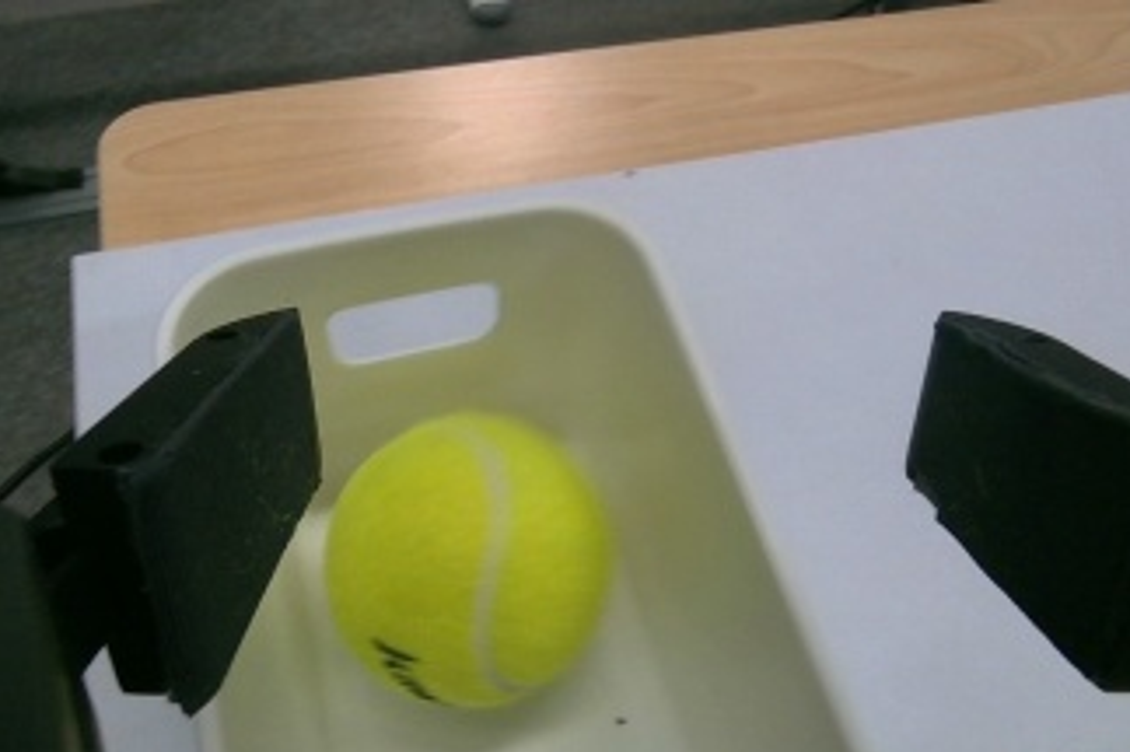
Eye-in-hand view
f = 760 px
Grasp planning: width of the tennis ball?
Answer: About 6.2 cm, judging by the image.
